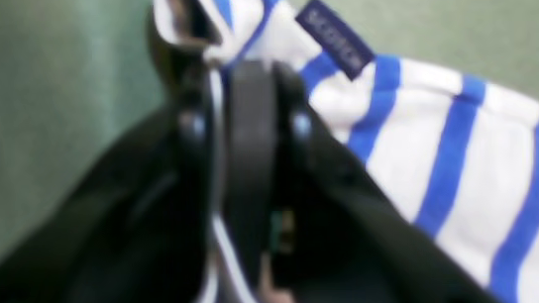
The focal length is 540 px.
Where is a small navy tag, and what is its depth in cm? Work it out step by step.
Location: (334, 38)
Endpoints: (305, 4), (363, 67)
Apparent size = √((363 − 305)² + (67 − 4)²) = 86 px
Actual size ≈ 2.0 cm
Distance = focal length × actual size / apparent size = 540 × 2.0 / 86 = 12.6 cm
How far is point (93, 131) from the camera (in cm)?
12.2
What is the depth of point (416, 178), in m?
0.12
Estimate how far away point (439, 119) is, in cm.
12.3
